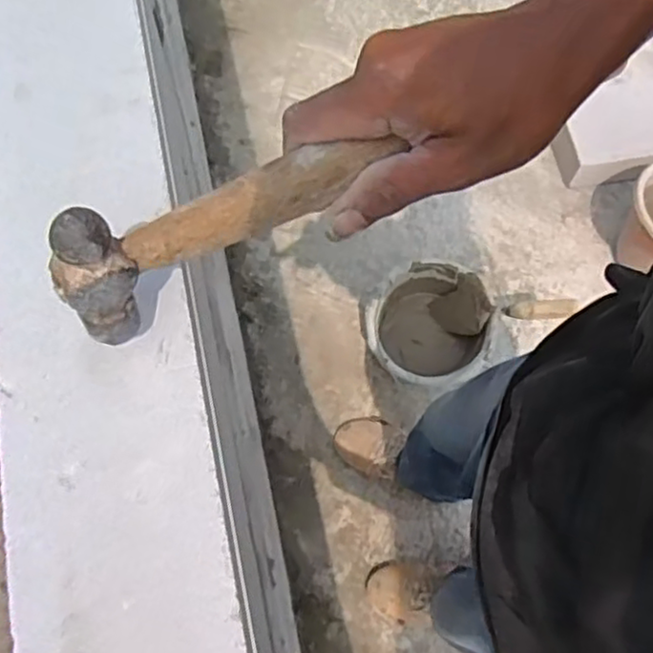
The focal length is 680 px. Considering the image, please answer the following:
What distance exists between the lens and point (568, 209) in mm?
1573

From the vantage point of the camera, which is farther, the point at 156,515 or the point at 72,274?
the point at 156,515

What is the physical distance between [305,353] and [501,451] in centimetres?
93.7

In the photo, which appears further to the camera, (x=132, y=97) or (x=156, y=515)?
(x=132, y=97)

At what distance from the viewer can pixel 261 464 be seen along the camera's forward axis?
50.96 inches

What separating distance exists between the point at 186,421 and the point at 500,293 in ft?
4.05

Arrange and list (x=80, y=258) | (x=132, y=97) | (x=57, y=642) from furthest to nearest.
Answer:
(x=132, y=97) > (x=57, y=642) > (x=80, y=258)

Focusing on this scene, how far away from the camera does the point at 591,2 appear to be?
11.98 inches

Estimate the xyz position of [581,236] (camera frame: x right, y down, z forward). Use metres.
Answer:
(0.581, -0.205, 1.554)

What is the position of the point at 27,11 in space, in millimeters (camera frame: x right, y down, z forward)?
(-181, -190, 413)

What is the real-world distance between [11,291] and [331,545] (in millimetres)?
1035

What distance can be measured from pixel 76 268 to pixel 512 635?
371 millimetres

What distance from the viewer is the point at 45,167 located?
0.38 metres

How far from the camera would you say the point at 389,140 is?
0.32 meters

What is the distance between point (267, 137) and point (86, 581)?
1.38 metres

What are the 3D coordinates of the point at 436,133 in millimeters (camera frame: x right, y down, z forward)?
(51, -89, 314)

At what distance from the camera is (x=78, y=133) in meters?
0.39

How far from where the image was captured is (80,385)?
0.34 m

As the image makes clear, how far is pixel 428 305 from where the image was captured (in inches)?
53.73

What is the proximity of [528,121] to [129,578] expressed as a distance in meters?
0.27

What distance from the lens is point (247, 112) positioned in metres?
1.58

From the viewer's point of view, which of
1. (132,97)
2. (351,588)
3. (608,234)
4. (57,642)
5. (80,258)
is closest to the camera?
(80,258)

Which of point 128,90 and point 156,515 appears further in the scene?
point 128,90
